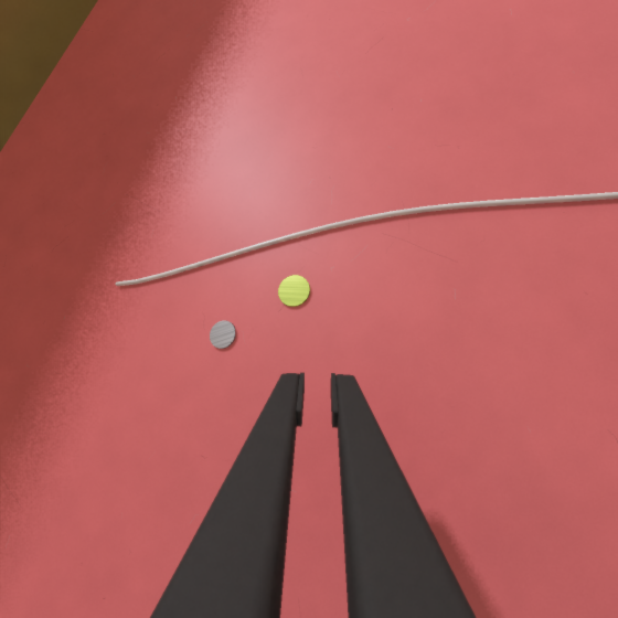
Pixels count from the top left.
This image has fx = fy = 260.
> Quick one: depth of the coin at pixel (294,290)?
16.3cm
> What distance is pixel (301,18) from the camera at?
23.5cm
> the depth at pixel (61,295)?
20.8cm
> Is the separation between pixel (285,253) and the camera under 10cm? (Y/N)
N
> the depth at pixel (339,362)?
14.7cm
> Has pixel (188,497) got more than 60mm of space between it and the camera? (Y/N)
Y
